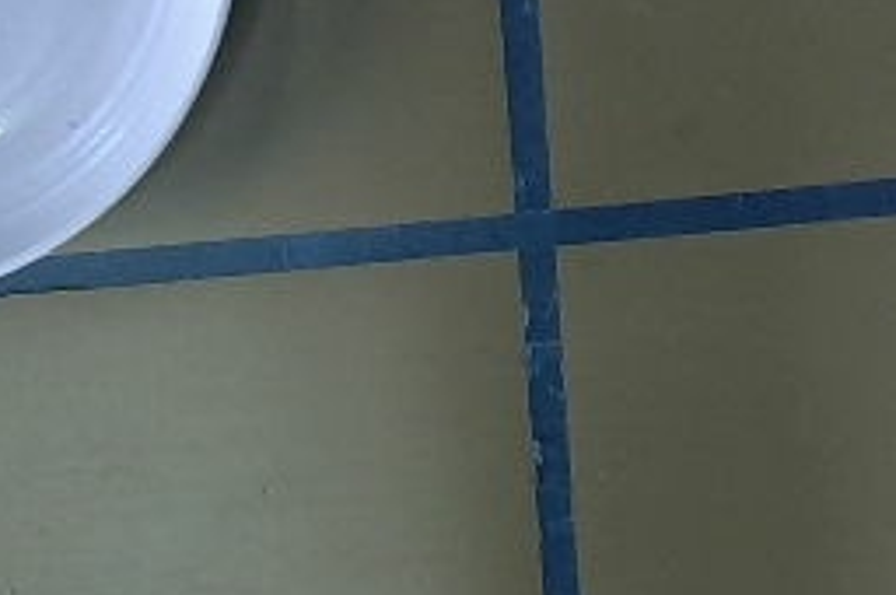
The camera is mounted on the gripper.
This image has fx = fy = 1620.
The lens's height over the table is 42.7 cm.
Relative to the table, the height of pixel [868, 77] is 0.0 cm.
